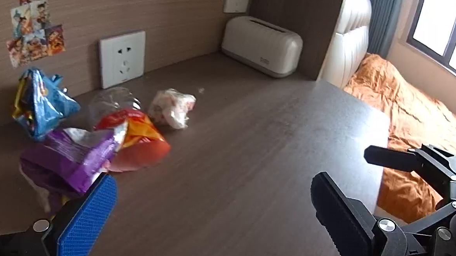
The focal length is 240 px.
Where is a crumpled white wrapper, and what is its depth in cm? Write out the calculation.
Position in the image: (172, 107)
Opposite edges: (151, 101), (188, 113)
Apparent size = √((188 - 151)² + (113 - 101)²) = 39 px
Real size ≈ 5.0 cm
Distance from the camera = focal length · real size / apparent size = 240 · 5.0 / 39 = 30.8 cm
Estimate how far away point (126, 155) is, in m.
0.22
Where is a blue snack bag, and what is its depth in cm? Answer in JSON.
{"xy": [41, 103], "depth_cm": 23.0}
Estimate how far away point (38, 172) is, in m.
0.16
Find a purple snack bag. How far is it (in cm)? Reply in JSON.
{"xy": [71, 158], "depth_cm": 16.1}
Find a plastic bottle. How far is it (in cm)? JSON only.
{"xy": [117, 100], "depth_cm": 27.5}
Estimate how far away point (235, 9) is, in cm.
53.1
